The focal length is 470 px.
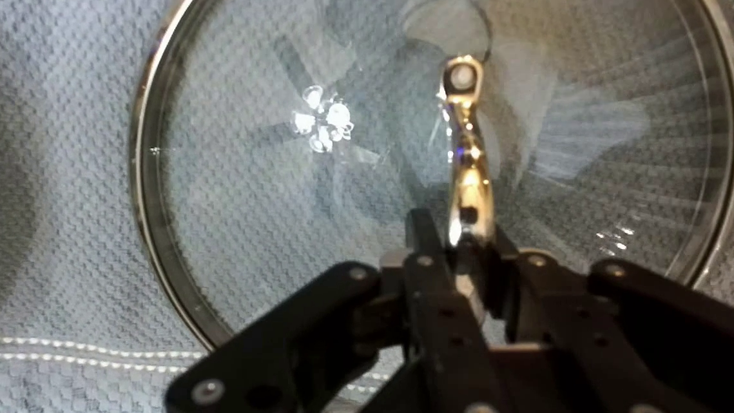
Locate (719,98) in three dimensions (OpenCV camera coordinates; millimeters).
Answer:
(144, -44, 193)

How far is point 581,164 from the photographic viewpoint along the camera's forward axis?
0.206m

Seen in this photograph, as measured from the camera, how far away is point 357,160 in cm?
20.4

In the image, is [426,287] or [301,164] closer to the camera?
[426,287]

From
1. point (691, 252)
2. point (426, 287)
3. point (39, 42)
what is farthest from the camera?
point (691, 252)

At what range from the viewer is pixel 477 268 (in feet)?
0.484

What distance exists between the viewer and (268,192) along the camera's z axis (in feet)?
0.684

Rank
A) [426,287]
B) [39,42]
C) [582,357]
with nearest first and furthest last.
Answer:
[582,357]
[426,287]
[39,42]

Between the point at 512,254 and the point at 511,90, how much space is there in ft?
0.291

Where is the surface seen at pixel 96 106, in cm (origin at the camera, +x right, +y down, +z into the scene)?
(-11.2, -4.1, 19.6)

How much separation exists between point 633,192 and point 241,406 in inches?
7.63

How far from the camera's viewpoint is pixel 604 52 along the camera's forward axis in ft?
0.629

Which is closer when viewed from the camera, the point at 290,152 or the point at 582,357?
the point at 582,357

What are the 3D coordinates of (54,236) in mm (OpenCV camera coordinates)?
(-140, 13, 213)

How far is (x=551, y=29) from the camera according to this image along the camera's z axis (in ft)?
0.621

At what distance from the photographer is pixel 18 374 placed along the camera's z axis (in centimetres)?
23.6

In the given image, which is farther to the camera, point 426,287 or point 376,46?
point 376,46

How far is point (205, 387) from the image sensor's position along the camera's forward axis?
0.084 meters

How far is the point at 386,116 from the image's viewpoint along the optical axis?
0.199 m

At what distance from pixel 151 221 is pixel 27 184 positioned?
55 millimetres

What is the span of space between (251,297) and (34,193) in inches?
4.10

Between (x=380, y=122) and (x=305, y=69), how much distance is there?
37 millimetres

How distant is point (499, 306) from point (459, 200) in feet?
0.114
